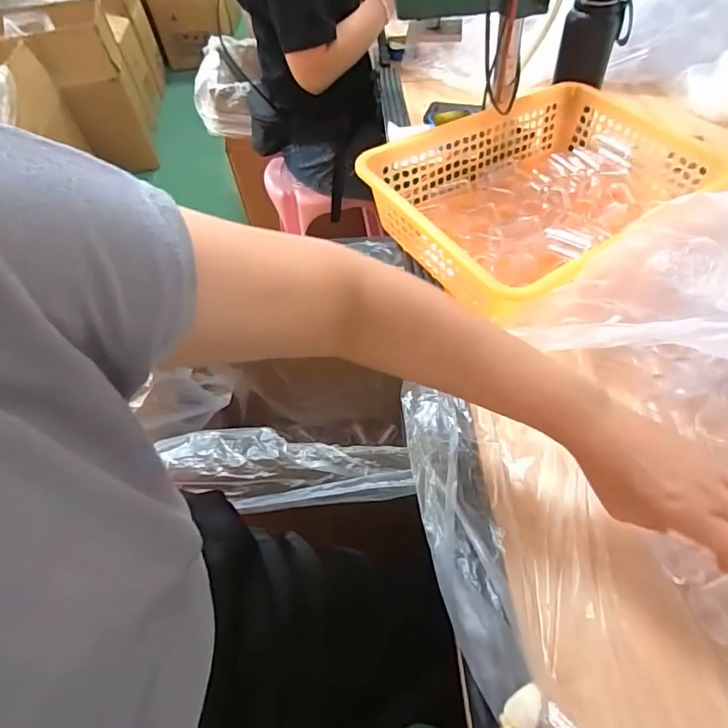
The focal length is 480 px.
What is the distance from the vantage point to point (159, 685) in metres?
0.290

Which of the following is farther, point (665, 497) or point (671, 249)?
point (671, 249)

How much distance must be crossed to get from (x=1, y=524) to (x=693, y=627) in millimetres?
428

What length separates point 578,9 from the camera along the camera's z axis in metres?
0.647

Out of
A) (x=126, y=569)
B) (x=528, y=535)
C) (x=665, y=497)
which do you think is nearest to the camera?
(x=126, y=569)

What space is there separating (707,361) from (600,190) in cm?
34.1

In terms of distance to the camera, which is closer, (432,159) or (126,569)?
(126,569)

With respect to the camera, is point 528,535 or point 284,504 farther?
point 284,504

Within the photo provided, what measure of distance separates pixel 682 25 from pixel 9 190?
1.297 m

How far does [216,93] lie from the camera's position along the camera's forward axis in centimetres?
145.2

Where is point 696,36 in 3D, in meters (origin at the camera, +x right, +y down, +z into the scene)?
(0.727, -0.713, 0.945)

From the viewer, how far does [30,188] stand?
0.634 feet

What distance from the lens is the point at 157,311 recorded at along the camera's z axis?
24.4cm

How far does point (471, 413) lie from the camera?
0.453 meters

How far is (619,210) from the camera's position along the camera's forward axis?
0.611m

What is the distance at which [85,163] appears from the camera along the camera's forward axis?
0.218 m

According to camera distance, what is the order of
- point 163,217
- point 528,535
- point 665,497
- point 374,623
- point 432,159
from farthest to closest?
point 432,159 → point 374,623 → point 528,535 → point 665,497 → point 163,217

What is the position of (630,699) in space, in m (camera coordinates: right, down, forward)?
(0.180, 0.223, 0.314)

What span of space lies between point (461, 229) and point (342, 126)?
2.130 ft

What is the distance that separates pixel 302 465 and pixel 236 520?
118 mm

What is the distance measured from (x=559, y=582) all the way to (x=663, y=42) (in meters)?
1.105

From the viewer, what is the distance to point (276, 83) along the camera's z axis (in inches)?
44.34

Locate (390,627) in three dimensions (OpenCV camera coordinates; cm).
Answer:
(3.3, 29.4, 54.9)
